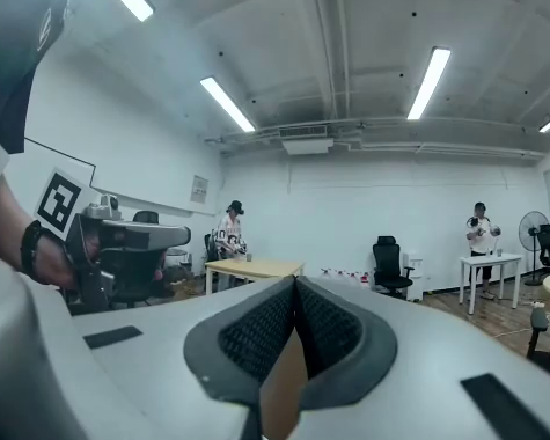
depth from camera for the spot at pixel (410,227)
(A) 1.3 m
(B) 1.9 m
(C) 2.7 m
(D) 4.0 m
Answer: (C) 2.7 m
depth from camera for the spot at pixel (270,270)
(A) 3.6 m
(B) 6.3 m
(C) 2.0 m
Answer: (C) 2.0 m
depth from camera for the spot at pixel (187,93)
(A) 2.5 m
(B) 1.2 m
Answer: (A) 2.5 m
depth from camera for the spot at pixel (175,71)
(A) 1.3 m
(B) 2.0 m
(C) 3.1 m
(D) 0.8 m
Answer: (B) 2.0 m
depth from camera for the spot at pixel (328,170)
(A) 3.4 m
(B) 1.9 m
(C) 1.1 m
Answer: (A) 3.4 m
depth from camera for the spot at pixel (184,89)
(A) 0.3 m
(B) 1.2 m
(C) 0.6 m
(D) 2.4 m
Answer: (D) 2.4 m
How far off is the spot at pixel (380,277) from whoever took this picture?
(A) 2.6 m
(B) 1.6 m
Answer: (A) 2.6 m
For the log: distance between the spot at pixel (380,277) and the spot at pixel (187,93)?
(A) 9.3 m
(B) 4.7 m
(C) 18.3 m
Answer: (B) 4.7 m
